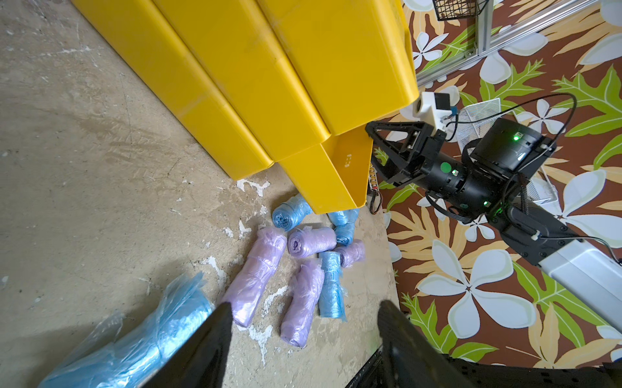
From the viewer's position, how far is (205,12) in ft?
0.546

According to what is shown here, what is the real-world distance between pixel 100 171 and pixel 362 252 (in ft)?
1.429

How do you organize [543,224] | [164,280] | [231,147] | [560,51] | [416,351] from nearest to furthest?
1. [416,351]
2. [164,280]
3. [231,147]
4. [543,224]
5. [560,51]

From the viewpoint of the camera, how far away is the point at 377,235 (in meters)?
0.655

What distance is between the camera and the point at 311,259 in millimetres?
337

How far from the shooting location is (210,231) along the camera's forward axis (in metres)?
0.245

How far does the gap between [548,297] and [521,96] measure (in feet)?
1.678

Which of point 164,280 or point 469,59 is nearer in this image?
point 164,280

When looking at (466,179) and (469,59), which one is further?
(469,59)

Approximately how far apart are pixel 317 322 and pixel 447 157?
313 mm

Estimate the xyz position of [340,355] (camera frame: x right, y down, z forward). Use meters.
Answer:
(0.057, 0.275, 0.387)

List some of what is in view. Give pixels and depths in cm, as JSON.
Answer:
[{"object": "blue roll", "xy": [134, 343], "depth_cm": 15.2}]

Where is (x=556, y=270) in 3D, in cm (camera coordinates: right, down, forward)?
(30.7, 9.3, 26.9)

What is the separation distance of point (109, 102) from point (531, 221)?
473 millimetres

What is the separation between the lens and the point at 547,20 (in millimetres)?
603

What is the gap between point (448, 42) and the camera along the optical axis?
66.3cm

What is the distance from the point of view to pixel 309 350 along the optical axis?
12.98 inches

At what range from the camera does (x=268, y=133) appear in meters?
0.213
